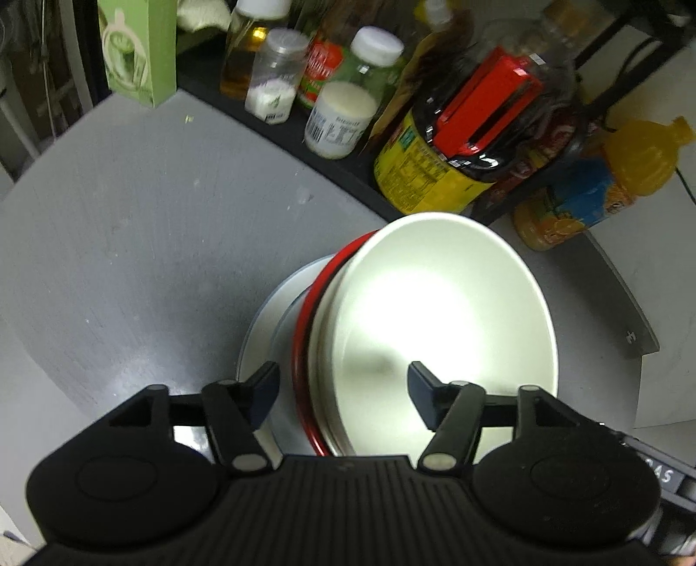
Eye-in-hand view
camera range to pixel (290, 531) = 4.1 centimetres
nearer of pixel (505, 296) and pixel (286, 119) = Pixel (505, 296)
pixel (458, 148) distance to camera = 21.5 centimetres
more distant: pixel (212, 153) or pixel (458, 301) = Pixel (212, 153)
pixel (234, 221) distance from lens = 25.9 centimetres
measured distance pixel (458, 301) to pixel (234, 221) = 18.9 centimetres
